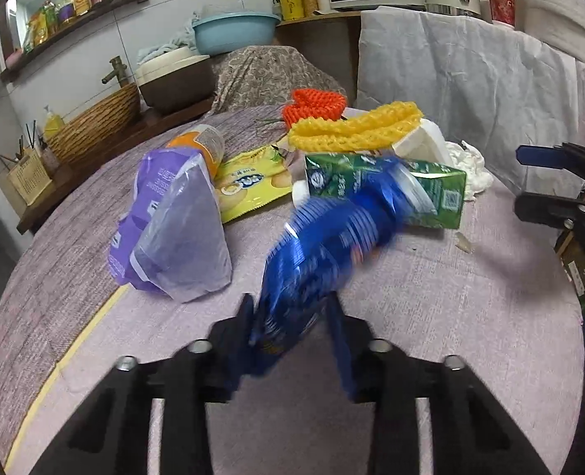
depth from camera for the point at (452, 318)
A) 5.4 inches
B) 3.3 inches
A

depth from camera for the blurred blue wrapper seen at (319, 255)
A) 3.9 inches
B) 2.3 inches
A

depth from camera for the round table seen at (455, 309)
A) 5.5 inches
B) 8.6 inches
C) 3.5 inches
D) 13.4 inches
A

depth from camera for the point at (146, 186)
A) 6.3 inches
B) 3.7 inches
A

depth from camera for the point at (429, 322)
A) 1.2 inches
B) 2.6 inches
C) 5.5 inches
C

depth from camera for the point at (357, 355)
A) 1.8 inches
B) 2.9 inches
B

